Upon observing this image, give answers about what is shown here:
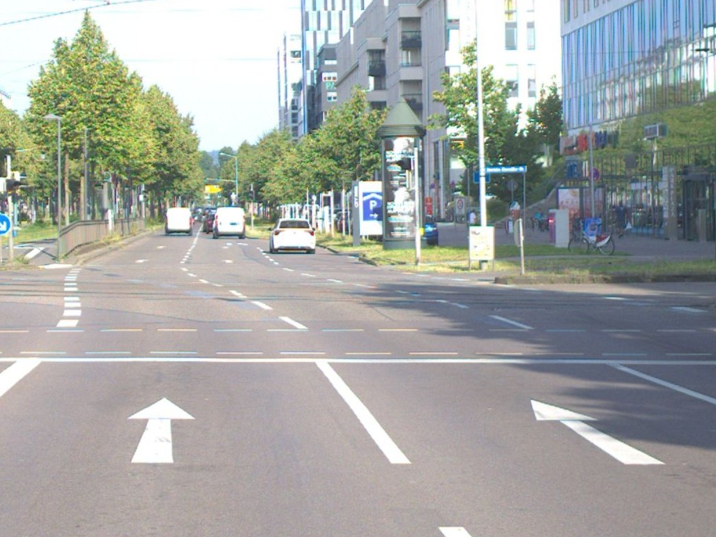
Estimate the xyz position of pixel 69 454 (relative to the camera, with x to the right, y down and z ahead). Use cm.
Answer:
(-184, 117, 1515)

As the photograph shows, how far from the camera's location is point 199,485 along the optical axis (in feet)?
44.3

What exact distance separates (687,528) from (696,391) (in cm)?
955

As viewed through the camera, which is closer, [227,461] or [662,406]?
[227,461]

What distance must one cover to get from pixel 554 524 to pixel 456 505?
0.79m

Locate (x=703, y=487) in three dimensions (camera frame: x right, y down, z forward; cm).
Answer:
(197, 124, 1372)

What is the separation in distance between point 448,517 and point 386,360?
12.7m

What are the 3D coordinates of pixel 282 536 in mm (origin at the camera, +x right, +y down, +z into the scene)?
(-361, 1278, 11454)

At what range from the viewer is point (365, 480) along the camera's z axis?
45.5ft

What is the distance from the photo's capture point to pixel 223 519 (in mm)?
11984

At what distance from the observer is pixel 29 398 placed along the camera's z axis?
19378 mm

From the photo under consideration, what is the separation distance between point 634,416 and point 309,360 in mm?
6674

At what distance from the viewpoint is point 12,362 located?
24333mm

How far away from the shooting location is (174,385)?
21.2 meters

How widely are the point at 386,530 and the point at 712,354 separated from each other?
1526 cm

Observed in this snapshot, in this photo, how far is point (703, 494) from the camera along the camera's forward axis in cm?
1343

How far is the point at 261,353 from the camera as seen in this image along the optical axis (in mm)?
26043

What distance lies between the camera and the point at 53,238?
67.2 meters

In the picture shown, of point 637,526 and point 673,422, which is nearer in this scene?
point 637,526

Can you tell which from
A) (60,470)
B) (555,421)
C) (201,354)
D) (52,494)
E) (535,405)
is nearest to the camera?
(52,494)

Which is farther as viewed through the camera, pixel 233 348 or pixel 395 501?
pixel 233 348

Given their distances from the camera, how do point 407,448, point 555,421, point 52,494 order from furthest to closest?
point 555,421
point 407,448
point 52,494

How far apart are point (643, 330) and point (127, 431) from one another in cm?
1482
